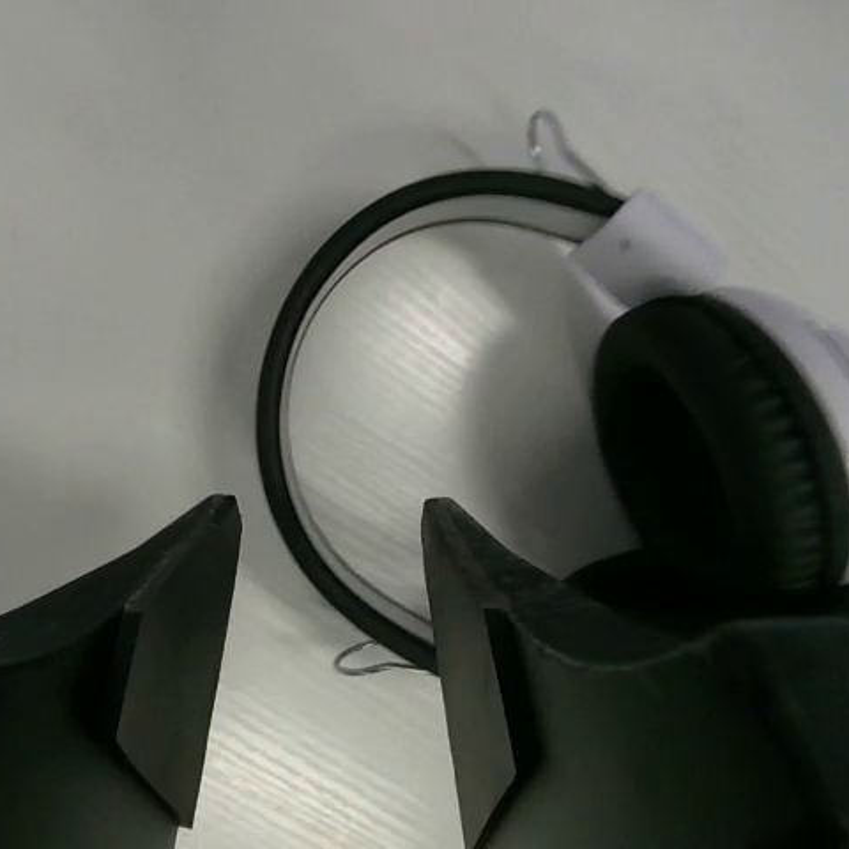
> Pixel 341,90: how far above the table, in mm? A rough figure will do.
0 millimeters
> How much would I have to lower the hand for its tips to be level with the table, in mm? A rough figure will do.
78 millimeters
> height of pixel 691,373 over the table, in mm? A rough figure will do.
67 millimeters
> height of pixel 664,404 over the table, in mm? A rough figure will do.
40 millimeters
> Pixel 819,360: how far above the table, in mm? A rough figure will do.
86 millimeters
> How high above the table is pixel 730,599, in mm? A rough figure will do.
65 millimeters
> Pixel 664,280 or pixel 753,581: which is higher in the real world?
Pixel 753,581
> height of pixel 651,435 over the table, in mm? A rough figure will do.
32 millimeters
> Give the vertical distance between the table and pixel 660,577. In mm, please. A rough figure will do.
30 millimeters
